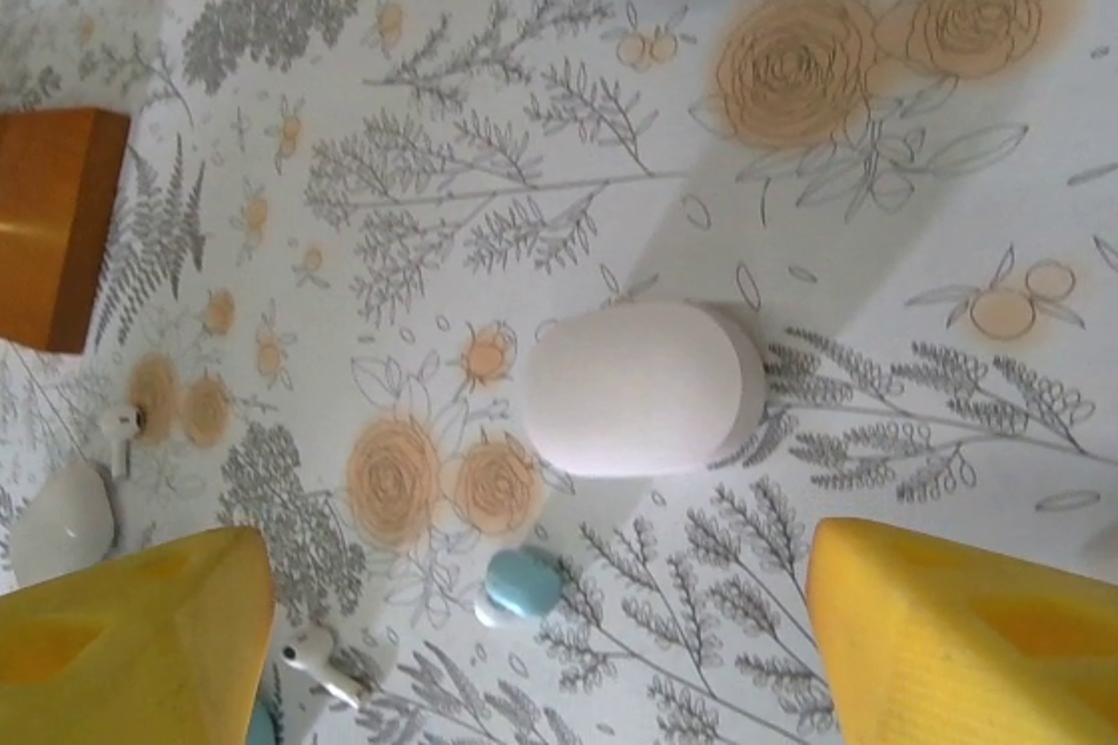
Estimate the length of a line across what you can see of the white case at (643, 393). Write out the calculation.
True span ≈ 4.0 cm
Edges: (640, 302), (646, 476)
Span in the image = sqrt((646 - 640)^2 + (476 - 302)^2) = 174 px
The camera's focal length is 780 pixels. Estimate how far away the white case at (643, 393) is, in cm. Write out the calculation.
Depth = focal length * true span / span in the image = 780 * 4.0 / 174 = 17.9 cm
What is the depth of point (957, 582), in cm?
7.3
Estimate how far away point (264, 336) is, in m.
0.301
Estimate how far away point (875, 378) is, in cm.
17.7
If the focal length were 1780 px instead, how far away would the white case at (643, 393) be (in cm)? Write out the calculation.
Depth = focal length * true span / span in the image = 1780 * 4.0 / 174 = 40.9 cm
